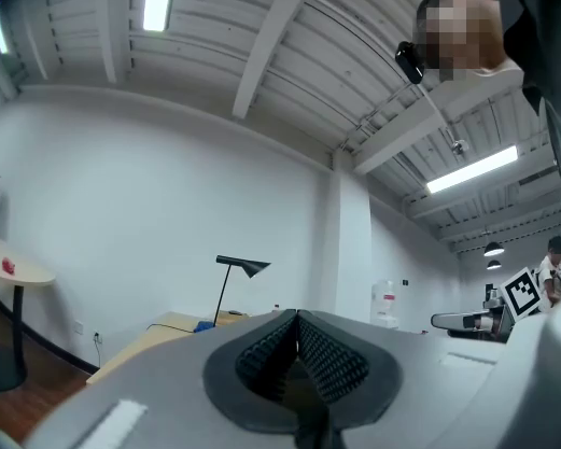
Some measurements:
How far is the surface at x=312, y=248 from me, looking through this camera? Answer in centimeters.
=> 168.9 cm
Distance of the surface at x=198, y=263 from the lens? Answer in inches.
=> 48.4 in
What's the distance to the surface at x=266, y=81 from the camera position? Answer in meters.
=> 1.434 m
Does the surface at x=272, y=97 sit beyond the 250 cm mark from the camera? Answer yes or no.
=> No
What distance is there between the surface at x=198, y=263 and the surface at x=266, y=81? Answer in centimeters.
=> 194.0 cm
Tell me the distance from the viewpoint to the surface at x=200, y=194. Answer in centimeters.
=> 136.5 cm
